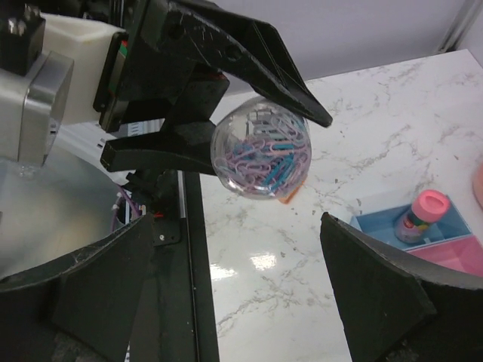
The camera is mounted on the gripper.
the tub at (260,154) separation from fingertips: 1.8 inches
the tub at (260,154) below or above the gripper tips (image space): above
